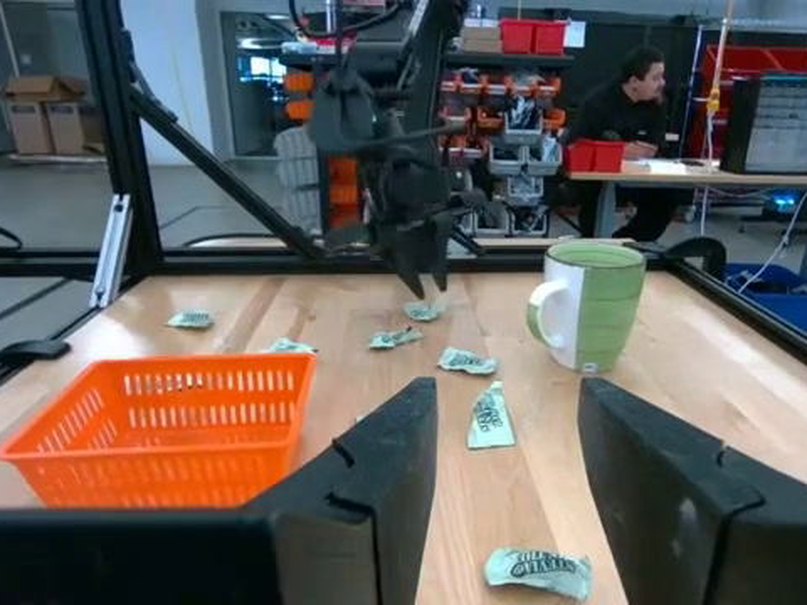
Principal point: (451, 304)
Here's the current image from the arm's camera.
Input: Measured from the camera, what are the coordinates of the cup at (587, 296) along x right, y down, z forward? Please use cm.
Output: (11.2, -1.0, 45.4)
